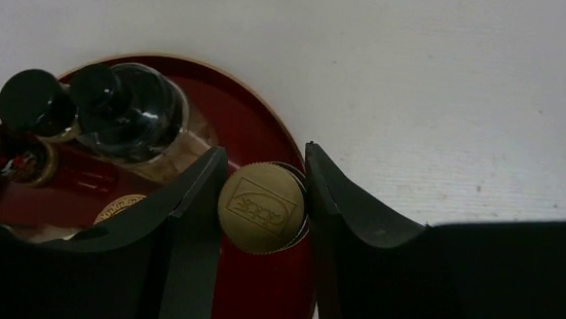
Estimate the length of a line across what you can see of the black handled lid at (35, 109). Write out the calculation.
Real size ≈ 3.8 cm
Edge pixels: (31, 132), (44, 71)
Apparent size = √((44 - 31)² + (132 - 71)²) = 62 px
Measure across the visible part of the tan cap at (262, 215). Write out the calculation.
Real size ≈ 2.7 cm
Edge pixels: (252, 164), (270, 252)
Apparent size = √((270 - 252)² + (252 - 164)²) = 90 px
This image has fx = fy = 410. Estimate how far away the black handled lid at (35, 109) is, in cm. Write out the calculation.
Distance from the camera = focal length × real size / apparent size = 410 × 3.8 / 62 = 25.1 cm
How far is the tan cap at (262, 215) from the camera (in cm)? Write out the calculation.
Distance from the camera = focal length × real size / apparent size = 410 × 2.7 / 90 = 12.3 cm
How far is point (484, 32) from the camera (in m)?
0.338
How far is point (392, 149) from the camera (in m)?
0.316
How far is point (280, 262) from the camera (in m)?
0.296
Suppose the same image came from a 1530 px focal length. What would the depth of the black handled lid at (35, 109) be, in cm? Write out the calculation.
Distance from the camera = focal length × real size / apparent size = 1530 × 3.8 / 62 = 93.8 cm
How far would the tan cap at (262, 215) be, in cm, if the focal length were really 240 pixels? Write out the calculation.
Distance from the camera = focal length × real size / apparent size = 240 × 2.7 / 90 = 7.2 cm
